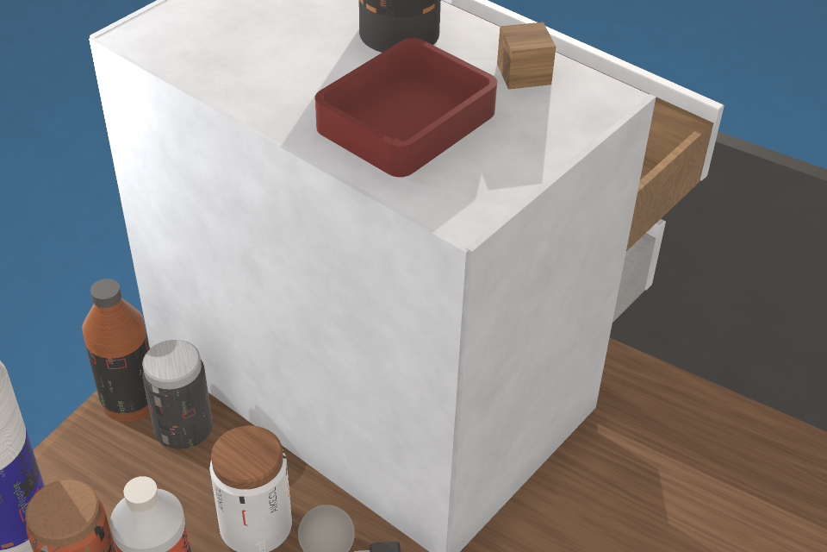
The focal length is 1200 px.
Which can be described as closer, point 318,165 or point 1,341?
point 318,165

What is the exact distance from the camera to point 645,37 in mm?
3627

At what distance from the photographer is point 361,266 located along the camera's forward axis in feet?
3.37

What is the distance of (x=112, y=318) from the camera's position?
49.16 inches

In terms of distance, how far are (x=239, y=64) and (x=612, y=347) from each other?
1.945 feet

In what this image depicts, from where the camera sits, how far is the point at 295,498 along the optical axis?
1272 millimetres

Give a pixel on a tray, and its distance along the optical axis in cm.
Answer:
(406, 106), 104.8 cm

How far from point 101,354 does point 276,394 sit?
0.19 metres

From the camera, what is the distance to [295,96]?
41.77 inches

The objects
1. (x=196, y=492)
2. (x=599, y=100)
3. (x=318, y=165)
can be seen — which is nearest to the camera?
(x=318, y=165)

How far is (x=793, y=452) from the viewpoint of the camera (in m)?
1.33

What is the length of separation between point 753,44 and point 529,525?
2.70 metres

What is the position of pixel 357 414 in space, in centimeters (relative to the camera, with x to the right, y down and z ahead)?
(-5.5, 13.5, 117.1)

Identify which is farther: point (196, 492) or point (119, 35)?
point (196, 492)

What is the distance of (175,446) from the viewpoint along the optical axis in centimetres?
130.5

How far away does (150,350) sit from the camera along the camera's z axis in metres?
1.26

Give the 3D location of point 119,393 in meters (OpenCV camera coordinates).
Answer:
(-0.320, 0.128, 1.308)

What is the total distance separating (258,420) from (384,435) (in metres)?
0.22
